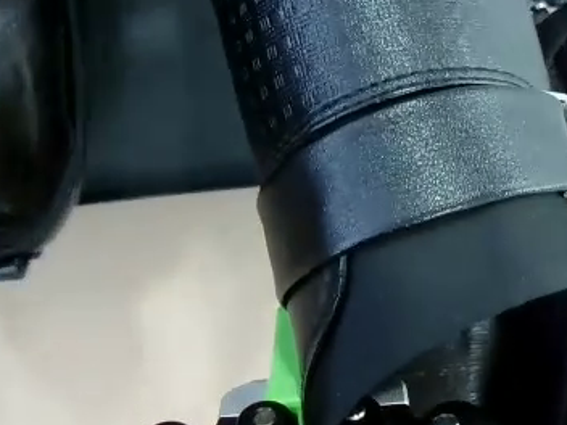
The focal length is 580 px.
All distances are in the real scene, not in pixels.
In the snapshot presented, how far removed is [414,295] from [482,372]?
0.154ft

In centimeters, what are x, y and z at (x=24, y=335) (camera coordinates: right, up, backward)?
(-14.6, -7.1, -30.6)

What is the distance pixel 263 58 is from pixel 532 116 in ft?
0.168

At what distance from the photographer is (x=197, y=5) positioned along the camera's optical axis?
222mm

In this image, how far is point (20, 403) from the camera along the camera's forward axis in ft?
1.019

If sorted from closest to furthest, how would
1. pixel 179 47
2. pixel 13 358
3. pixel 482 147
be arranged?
pixel 482 147, pixel 179 47, pixel 13 358

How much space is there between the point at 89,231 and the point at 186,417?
0.130m

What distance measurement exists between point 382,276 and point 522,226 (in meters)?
0.025

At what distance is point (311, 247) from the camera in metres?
0.101

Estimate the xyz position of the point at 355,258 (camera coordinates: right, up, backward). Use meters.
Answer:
(0.012, -0.008, -0.095)

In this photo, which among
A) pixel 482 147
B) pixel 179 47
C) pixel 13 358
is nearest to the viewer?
pixel 482 147

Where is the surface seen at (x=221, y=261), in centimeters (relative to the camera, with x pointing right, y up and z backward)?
(-3.5, -2.8, -33.3)

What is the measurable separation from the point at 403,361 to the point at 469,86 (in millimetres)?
47

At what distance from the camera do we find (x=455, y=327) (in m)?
0.089

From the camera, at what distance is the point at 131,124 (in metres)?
0.234

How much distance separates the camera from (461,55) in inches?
3.77

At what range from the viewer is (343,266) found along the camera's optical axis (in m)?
0.096

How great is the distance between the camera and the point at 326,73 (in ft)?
0.327

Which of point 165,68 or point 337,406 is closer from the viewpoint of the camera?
point 337,406

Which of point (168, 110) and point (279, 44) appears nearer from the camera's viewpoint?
point (279, 44)

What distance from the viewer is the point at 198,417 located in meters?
0.348

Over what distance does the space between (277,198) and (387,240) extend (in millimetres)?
25

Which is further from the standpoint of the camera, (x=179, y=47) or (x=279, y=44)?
(x=179, y=47)
